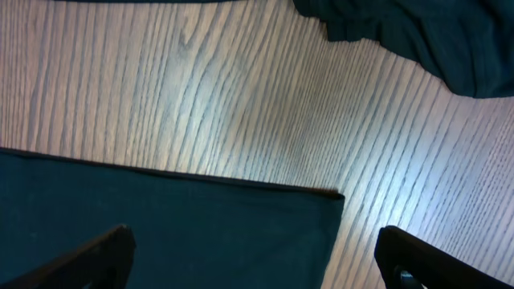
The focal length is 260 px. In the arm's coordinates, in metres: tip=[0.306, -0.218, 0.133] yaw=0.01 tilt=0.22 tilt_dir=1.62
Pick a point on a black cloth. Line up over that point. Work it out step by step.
Black cloth: at (452, 34)
Spot straight below the gripper: (257, 149)
Offset right in the picture ≈ 0.147 m
Offset up in the picture ≈ 0.095 m
Picture right, in the arm's axes = (cos(yaw), sin(yaw)) = (cos(0.01), sin(0.01)) = (1.000, 0.010)
Picture up, in the arm's axes = (-sin(yaw), cos(yaw)) = (-0.010, 1.000)
Move = offset right · picture right + offset up · picture up = 0.147 · (1.000, 0.010) + 0.095 · (-0.010, 1.000) = (0.146, 0.096) m
Goal = tip + move = (0.306, -0.218) + (0.146, 0.096) = (0.452, -0.122) m
Distance to move = √(0.146² + 0.096²) = 0.175 m
Lined up before moving (within 0.02 m)? 0.175 ≥ 0.02, so no
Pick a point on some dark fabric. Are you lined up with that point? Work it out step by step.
Dark fabric: at (230, 233)
Spot straight below the gripper: (257, 149)
Offset right in the picture ≈ -0.024 m
Offset up in the picture ≈ -0.082 m
Picture right, in the arm's axes = (cos(yaw), sin(yaw)) = (cos(0.01), sin(0.01)) = (1.000, 0.010)
Picture up, in the arm's axes = (-sin(yaw), cos(yaw)) = (-0.010, 1.000)
Move = offset right · picture right + offset up · picture up = -0.024 · (1.000, 0.010) + (-0.082) · (-0.010, 1.000) = (-0.023, -0.082) m
Goal = tip + move = (0.306, -0.218) + (-0.023, -0.082) = (0.283, -0.300) m
Distance to move = √((-0.023)² + (-0.082)²) = 0.085 m
Lined up (within 0.02 m)? 0.085 ≥ 0.02, so no
